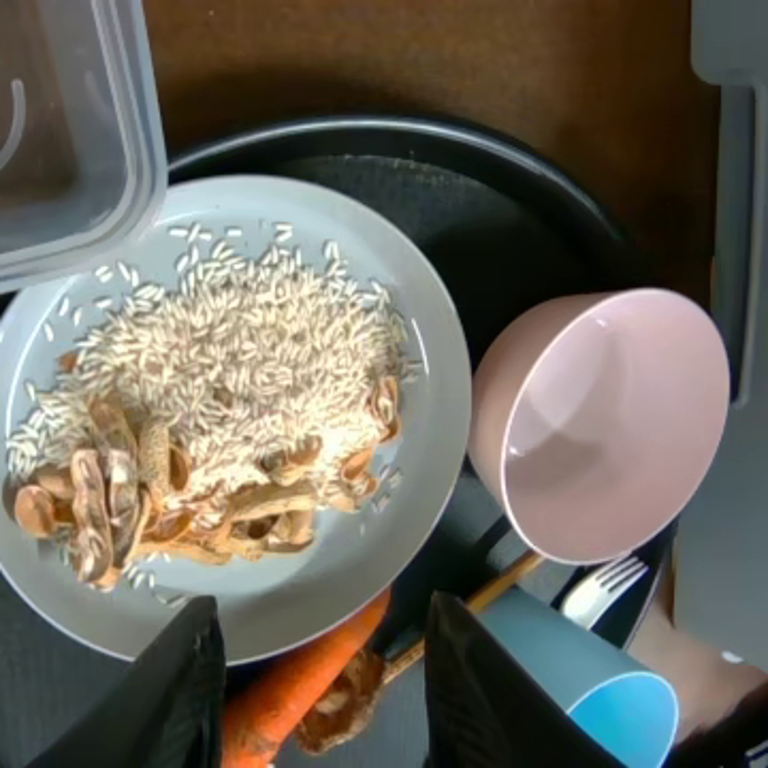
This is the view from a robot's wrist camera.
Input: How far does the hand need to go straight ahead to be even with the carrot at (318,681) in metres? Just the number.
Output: 0.137
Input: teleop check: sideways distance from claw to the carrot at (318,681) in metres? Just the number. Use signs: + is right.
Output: -0.004
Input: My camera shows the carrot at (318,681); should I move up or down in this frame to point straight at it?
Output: down
